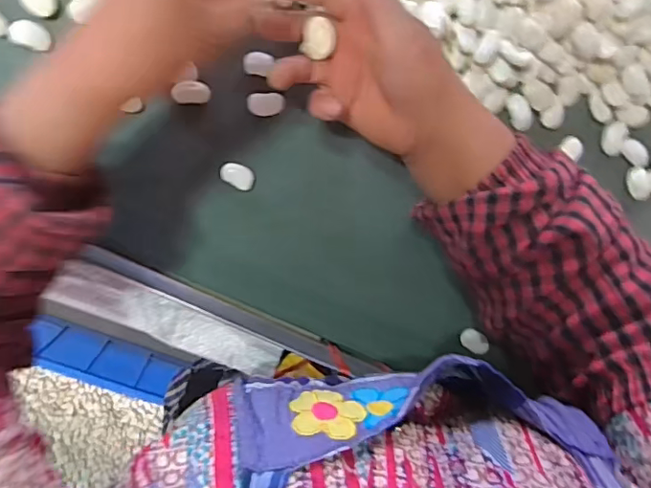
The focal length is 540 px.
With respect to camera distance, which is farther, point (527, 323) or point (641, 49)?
point (641, 49)

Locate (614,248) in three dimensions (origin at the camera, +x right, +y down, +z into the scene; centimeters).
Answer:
(16.1, 0.2, 32.2)

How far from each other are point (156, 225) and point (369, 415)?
199mm

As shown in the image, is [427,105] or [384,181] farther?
[384,181]

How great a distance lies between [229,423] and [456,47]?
0.29m

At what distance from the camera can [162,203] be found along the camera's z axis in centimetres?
38.3

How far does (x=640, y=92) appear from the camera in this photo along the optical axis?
41.5 centimetres

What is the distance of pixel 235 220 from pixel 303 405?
0.15m

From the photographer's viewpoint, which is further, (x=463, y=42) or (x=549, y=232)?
(x=463, y=42)

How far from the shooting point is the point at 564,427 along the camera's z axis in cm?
28.8

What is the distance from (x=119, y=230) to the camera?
0.38 meters

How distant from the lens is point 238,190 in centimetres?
39.0

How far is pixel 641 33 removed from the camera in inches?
15.70

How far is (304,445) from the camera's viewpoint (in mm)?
269

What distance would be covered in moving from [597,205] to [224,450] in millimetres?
247

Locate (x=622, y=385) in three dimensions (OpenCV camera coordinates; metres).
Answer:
(0.160, 0.076, 0.311)

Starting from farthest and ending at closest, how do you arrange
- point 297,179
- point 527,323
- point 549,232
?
1. point 297,179
2. point 527,323
3. point 549,232

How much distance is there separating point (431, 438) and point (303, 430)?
0.07 metres

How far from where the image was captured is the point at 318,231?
416mm

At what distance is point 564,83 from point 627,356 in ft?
0.68

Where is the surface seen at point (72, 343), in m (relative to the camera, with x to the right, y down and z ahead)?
(-0.539, 0.210, 1.113)

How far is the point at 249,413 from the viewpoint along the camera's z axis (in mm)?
286

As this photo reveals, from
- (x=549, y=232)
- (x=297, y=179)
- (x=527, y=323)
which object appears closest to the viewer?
(x=549, y=232)
